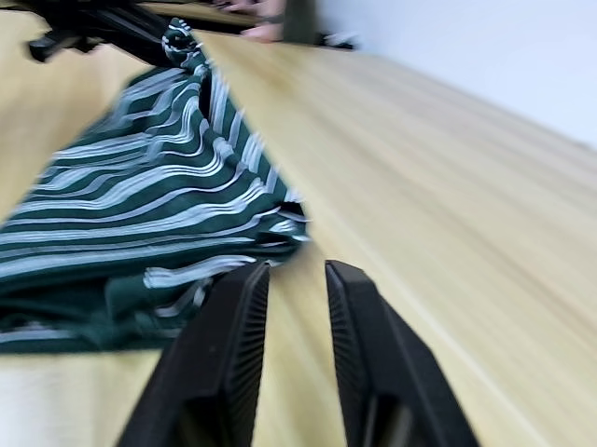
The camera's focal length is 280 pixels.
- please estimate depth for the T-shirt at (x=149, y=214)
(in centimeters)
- 17.7 centimeters
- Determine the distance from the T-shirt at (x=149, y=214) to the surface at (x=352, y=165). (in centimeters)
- 21.9 centimeters
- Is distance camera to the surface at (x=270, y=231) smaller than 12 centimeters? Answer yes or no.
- no
